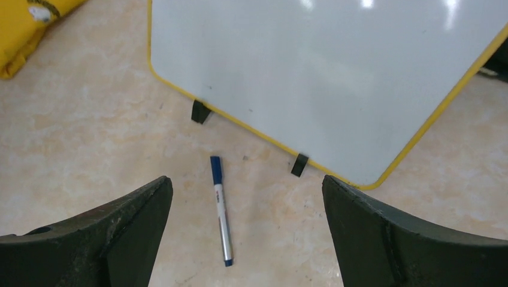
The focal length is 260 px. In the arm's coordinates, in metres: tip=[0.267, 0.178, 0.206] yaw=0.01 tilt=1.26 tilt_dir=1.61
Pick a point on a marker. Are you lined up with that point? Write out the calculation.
Marker: pixel (214, 158)
Where the gripper would land if lowered vertically: (261, 219)
Offset right in the picture: about -0.063 m
Offset up in the picture: about 0.079 m
Picture right, in the arm's axes = (cos(yaw), sin(yaw)) = (cos(0.01), sin(0.01)) = (1.000, 0.010)
Picture up, in the arm's axes = (-sin(yaw), cos(yaw)) = (-0.010, 1.000)
Move = offset right * picture right + offset up * picture up = -0.063 * (1.000, 0.010) + 0.079 * (-0.010, 1.000) = (-0.064, 0.078) m
New position = tip + move = (0.267, 0.178) + (-0.064, 0.078) = (0.203, 0.256) m
Distance to move = sqrt((-0.064)^2 + 0.078^2) = 0.101 m
Lined up (within 0.02 m)? 0.101 >= 0.02, so no
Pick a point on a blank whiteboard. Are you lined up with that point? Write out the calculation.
Blank whiteboard: pixel (335, 75)
Where the gripper would land if lowered vertically: (261, 219)
Offset right in the picture: about 0.079 m
Offset up in the picture: about 0.124 m
Picture right, in the arm's axes = (cos(yaw), sin(yaw)) = (cos(0.01), sin(0.01)) = (1.000, 0.010)
Picture up, in the arm's axes = (-sin(yaw), cos(yaw)) = (-0.010, 1.000)
Move = offset right * picture right + offset up * picture up = 0.079 * (1.000, 0.010) + 0.124 * (-0.010, 1.000) = (0.078, 0.125) m
New position = tip + move = (0.267, 0.178) + (0.078, 0.125) = (0.345, 0.303) m
Distance to move = sqrt(0.078^2 + 0.125^2) = 0.147 m
Lined up (within 0.02 m)? 0.147 >= 0.02, so no
